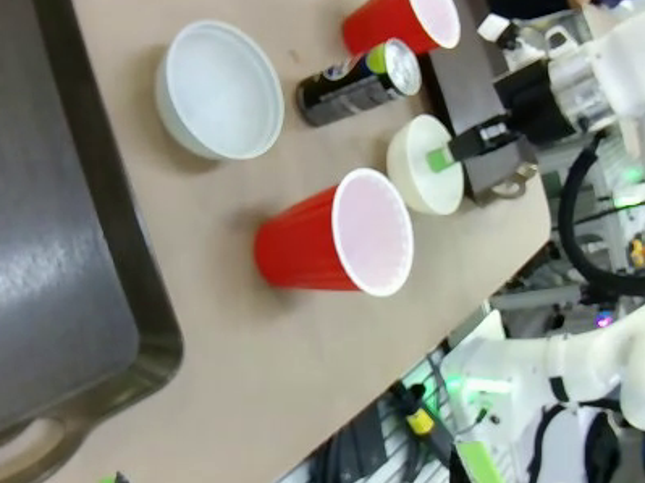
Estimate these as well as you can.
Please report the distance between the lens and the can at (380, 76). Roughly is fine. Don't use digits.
Four hundred eighty-one millimetres.

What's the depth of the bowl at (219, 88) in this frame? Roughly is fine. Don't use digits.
Four hundred seventy-nine millimetres.

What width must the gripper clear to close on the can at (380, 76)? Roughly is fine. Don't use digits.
Forty-seven millimetres.

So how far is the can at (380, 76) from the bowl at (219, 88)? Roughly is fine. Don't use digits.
One hundred thirty-eight millimetres.

